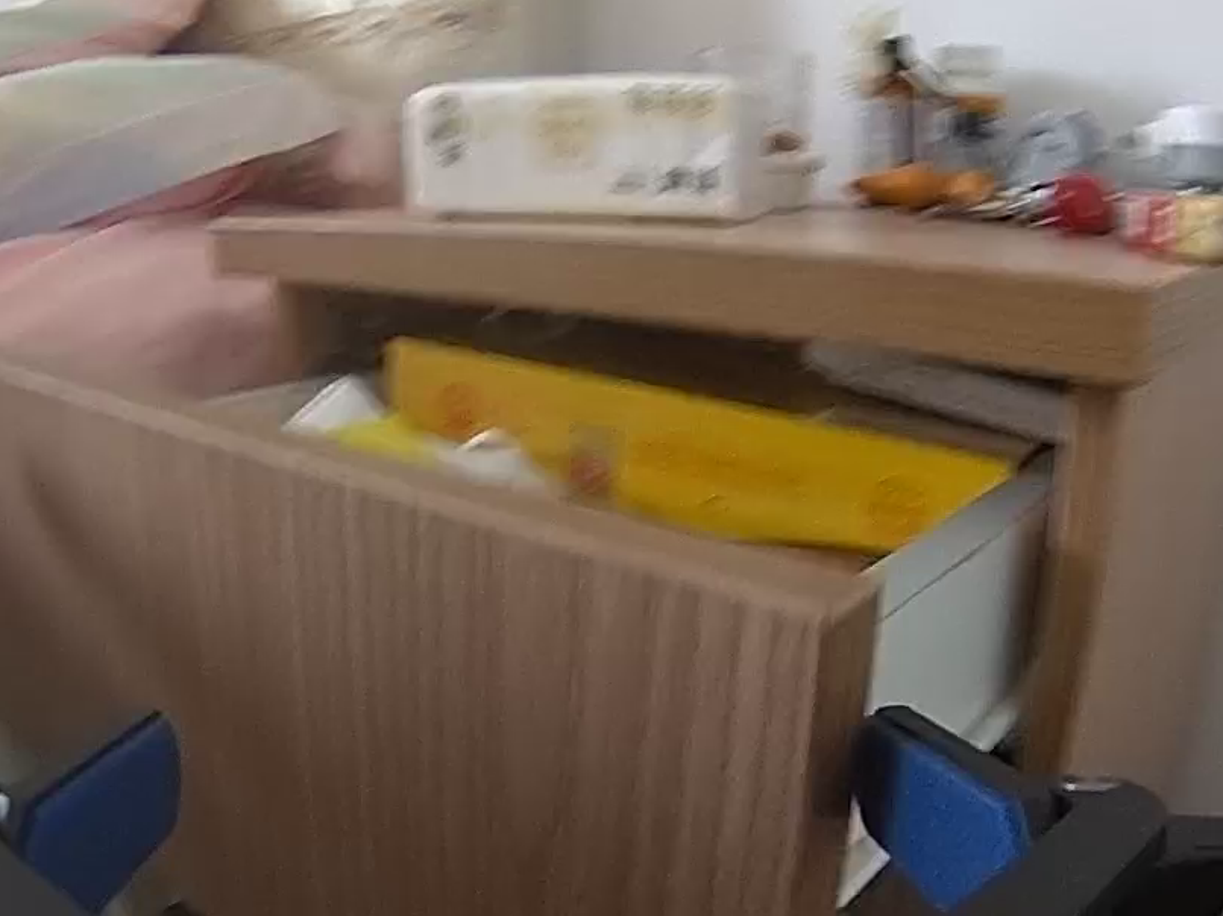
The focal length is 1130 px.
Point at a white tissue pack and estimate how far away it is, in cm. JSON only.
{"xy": [586, 149], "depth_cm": 43.0}
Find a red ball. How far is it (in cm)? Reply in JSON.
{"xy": [1084, 203], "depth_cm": 45.6}
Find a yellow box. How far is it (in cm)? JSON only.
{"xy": [695, 446], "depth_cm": 41.4}
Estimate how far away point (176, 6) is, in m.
0.877
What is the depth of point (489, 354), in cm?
47.6
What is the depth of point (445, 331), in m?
0.506
